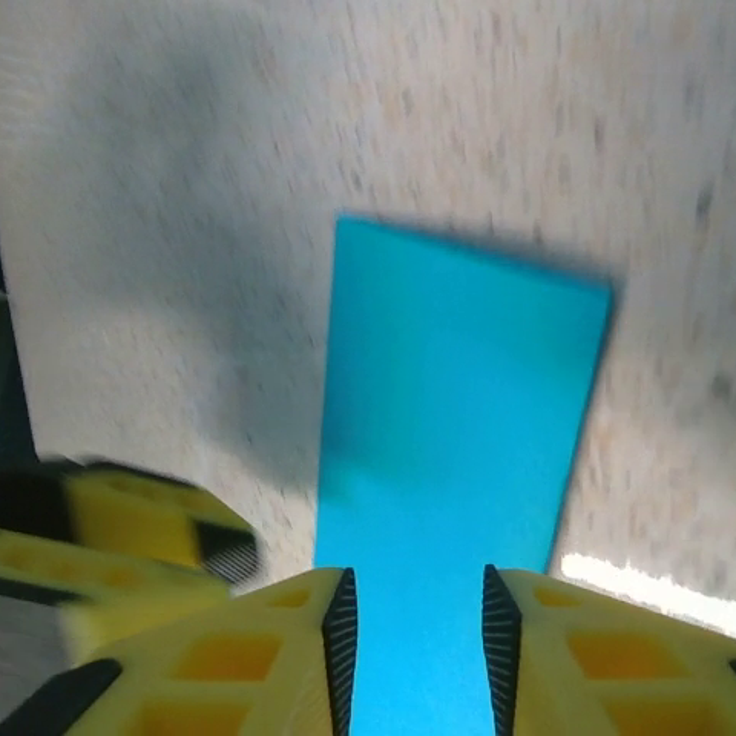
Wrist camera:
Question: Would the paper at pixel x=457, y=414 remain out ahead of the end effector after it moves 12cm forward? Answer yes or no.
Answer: No.

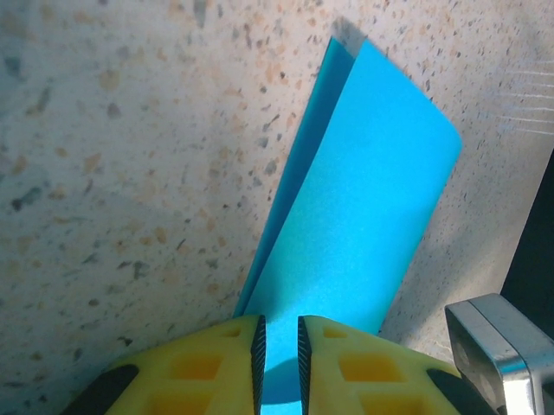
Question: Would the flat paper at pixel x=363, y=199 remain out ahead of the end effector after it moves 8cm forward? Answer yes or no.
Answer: No.

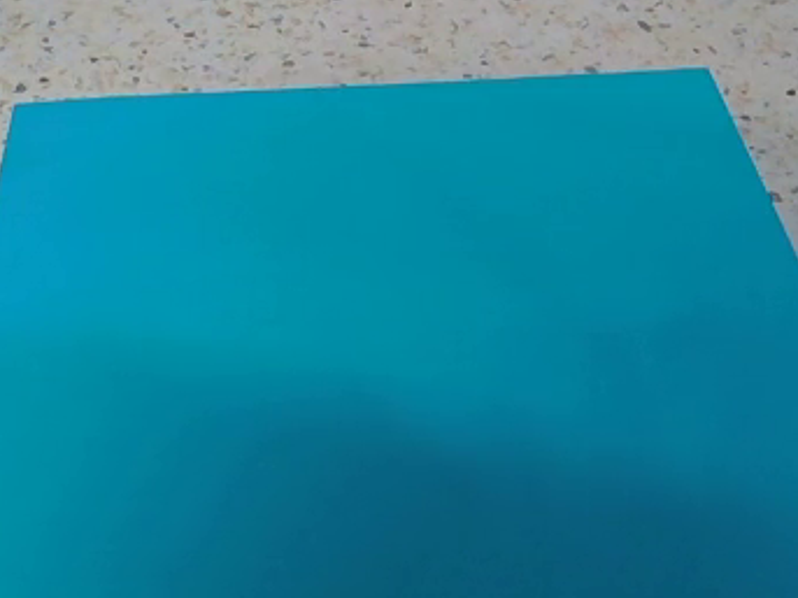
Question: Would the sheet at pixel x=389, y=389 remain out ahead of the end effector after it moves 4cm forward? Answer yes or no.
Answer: Yes.

